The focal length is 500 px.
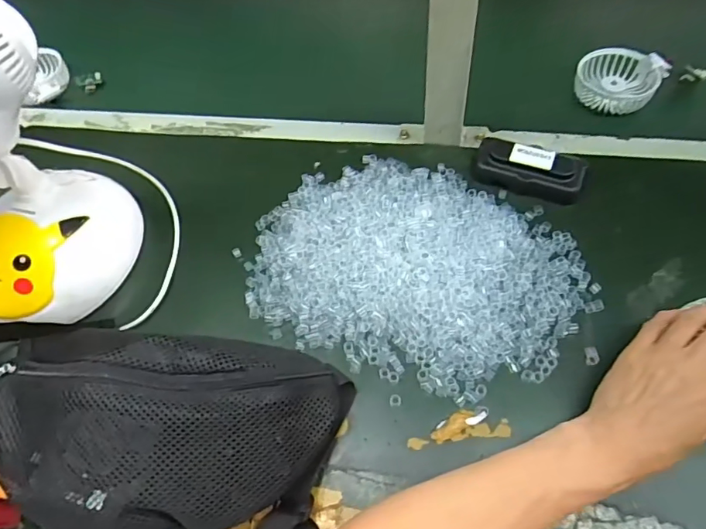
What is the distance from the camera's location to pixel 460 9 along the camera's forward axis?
0.426 m

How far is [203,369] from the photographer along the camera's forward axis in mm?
366

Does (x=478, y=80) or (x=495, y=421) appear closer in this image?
(x=495, y=421)

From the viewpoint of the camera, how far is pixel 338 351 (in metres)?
0.438

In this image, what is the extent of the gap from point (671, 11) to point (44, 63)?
2.717 feet

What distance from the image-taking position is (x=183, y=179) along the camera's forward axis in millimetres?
557

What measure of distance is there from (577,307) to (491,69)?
27.08 inches

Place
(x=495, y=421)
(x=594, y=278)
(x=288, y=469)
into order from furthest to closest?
(x=594, y=278) > (x=495, y=421) > (x=288, y=469)

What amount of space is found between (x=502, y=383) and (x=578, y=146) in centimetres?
28.2

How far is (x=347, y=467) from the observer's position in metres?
0.396

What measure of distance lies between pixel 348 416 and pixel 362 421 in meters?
0.012

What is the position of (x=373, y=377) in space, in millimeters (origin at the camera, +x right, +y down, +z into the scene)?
(17, 96, 425)

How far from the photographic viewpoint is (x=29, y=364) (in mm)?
395

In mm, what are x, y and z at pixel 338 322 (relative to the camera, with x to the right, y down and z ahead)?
(-13, 52, 446)

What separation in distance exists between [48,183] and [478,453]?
1.492ft

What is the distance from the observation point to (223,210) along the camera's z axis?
1.734ft

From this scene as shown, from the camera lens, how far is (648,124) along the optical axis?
22.12 inches

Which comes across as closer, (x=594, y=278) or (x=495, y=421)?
(x=495, y=421)

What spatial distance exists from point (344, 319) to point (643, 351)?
236 mm

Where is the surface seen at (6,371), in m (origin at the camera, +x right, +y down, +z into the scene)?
(-0.283, 0.088, 0.409)

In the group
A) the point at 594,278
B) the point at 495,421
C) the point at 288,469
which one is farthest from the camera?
the point at 594,278

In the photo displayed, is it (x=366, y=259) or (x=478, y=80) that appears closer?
(x=366, y=259)

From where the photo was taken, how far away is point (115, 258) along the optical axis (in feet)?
1.627
